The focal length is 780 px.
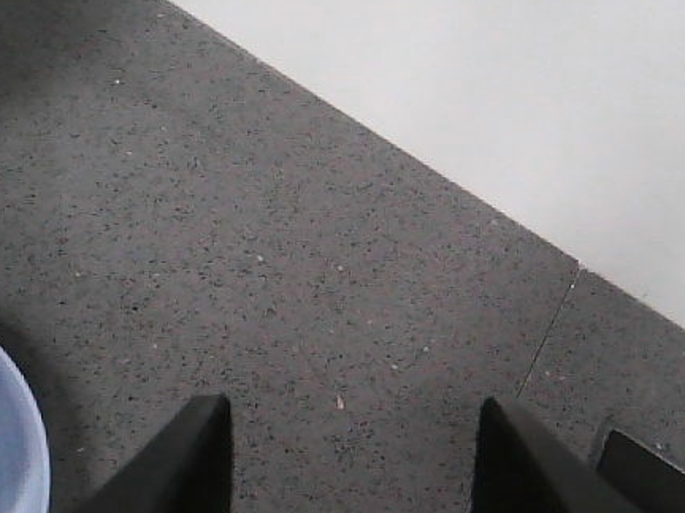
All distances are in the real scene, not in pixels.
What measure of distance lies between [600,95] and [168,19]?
0.318 m

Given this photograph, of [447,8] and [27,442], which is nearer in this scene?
[27,442]

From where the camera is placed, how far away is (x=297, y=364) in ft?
1.535

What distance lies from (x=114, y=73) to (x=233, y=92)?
8.1cm

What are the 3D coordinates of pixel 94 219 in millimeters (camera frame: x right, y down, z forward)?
(-150, -23, 487)

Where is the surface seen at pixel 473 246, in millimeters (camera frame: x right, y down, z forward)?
(92, -7, 546)

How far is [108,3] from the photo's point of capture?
0.585 m

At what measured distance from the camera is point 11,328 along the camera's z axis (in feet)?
1.436

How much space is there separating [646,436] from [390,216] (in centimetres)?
21.7

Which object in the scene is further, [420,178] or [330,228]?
[420,178]

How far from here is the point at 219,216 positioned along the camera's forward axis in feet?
1.675

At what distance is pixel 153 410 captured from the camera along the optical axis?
0.432m

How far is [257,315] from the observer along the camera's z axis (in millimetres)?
478

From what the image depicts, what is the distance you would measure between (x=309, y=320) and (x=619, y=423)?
8.12 inches

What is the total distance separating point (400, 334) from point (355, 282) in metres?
0.045

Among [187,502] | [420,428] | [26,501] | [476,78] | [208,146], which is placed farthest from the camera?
[208,146]

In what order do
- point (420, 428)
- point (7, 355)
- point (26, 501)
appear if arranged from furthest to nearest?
1. point (420, 428)
2. point (7, 355)
3. point (26, 501)

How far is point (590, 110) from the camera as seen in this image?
1.539 ft

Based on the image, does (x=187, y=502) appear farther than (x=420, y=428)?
No

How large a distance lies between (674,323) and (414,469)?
227 millimetres

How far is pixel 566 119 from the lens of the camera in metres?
0.483

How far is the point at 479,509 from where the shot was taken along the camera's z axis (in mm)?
117

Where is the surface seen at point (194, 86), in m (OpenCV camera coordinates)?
(-0.103, -0.120, 0.562)
